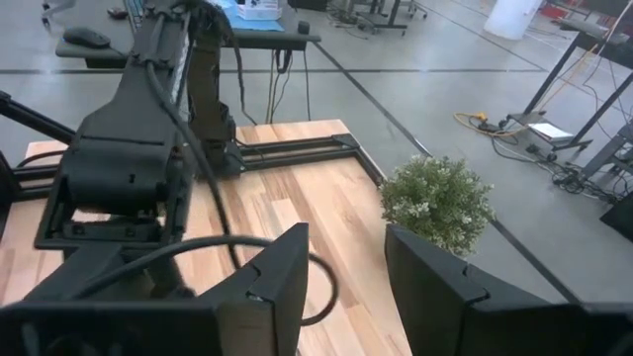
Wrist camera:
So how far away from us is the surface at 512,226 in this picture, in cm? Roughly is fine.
208 cm.
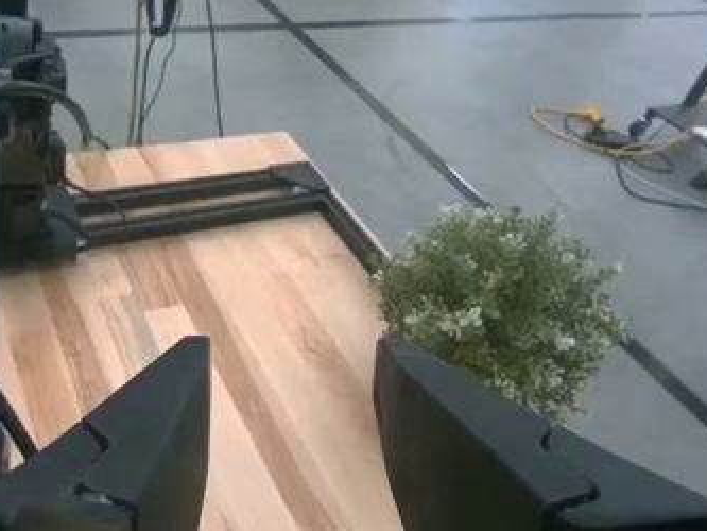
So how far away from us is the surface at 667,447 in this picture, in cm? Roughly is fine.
197 cm.
